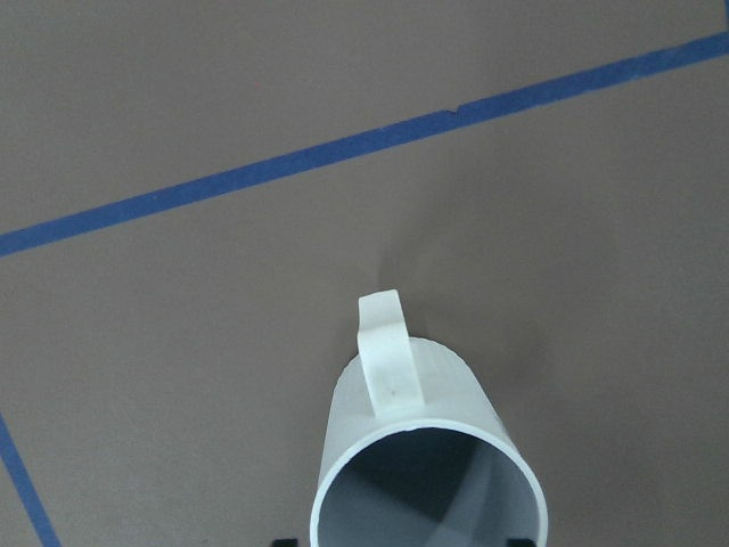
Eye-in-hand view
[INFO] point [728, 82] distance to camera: 0.243 meters
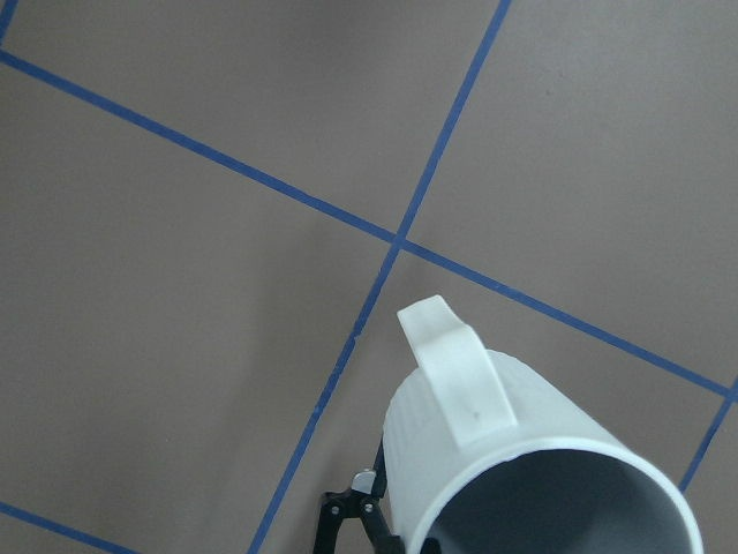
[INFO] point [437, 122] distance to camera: 0.508 meters
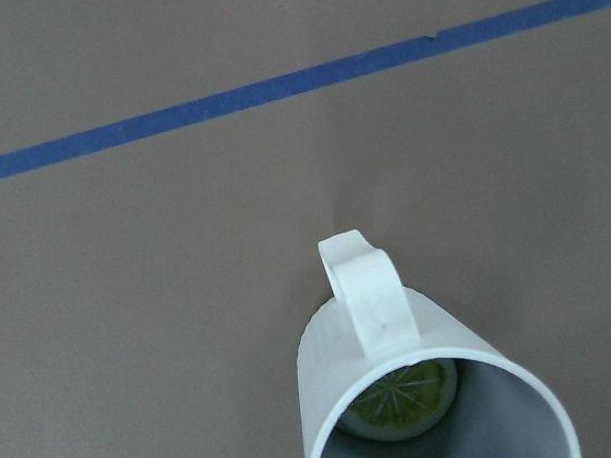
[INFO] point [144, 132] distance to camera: 0.227 meters
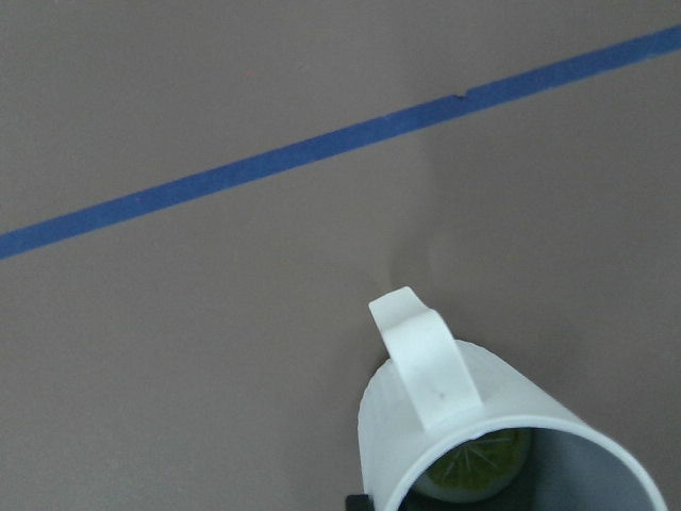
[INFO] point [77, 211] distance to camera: 0.214 meters
